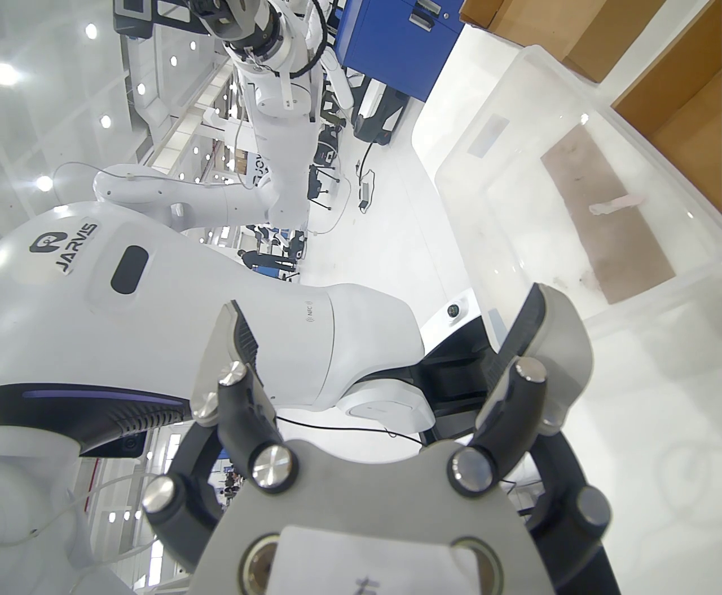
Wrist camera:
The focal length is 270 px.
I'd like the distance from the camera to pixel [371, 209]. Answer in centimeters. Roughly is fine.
254 centimeters
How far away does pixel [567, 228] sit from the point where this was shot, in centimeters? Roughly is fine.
32 centimeters
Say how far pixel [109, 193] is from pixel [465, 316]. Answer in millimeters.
926 millimeters
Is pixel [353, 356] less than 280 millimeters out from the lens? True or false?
false
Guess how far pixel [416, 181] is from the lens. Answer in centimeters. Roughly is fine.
194 centimeters
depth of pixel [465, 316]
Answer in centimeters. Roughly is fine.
92 centimeters
